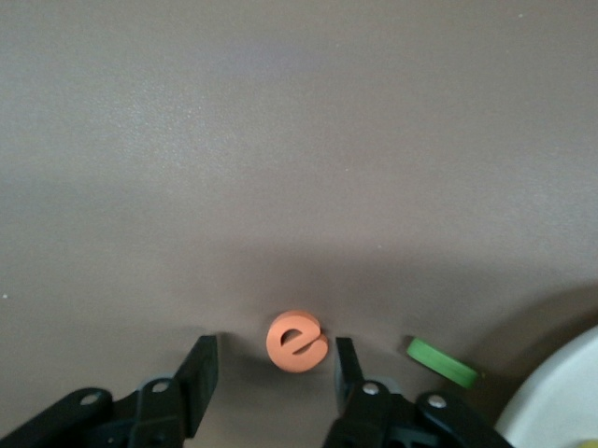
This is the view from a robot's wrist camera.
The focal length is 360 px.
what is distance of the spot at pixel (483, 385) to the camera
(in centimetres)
16.4 cm
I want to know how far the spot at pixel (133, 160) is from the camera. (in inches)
6.4 in
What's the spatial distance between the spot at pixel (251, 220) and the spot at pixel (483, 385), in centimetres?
13.0 cm
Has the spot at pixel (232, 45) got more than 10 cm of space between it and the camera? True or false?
true
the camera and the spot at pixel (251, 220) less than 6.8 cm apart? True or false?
false
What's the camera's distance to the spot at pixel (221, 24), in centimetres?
16.0 cm
